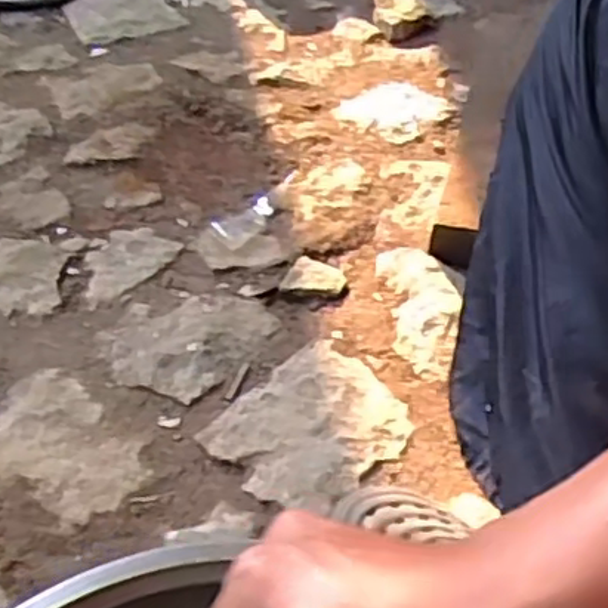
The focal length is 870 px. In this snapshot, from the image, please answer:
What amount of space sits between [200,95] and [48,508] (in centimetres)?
70.4

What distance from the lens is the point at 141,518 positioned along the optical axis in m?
0.774

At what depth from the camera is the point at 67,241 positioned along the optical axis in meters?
1.037

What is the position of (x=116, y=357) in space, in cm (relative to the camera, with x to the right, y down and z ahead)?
(-19.1, 5.5, 90.4)

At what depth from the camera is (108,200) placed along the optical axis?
3.647 ft

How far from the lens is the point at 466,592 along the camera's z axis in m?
0.305

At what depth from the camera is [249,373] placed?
0.883 metres

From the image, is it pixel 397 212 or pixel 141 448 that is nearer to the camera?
pixel 141 448

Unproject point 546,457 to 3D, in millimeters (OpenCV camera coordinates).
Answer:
(151, 96, 533)

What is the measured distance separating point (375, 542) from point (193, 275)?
69.2 cm

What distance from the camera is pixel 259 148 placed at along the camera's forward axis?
3.905 ft

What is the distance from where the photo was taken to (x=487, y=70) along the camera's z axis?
4.048ft

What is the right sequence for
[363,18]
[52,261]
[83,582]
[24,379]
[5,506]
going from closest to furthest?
1. [83,582]
2. [5,506]
3. [24,379]
4. [52,261]
5. [363,18]

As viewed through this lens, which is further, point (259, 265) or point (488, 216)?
point (259, 265)

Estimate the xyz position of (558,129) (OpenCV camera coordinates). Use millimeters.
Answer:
(144, -99, 494)

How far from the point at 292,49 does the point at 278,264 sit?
0.502 metres

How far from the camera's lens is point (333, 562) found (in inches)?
12.92

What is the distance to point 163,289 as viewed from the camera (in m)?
0.983

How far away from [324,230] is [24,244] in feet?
1.150

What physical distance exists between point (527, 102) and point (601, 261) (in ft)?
0.347

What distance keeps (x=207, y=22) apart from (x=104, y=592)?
1.208 meters

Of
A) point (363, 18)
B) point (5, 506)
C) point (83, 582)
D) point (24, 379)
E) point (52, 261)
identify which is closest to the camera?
point (83, 582)

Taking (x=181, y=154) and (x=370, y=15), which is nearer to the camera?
(x=181, y=154)
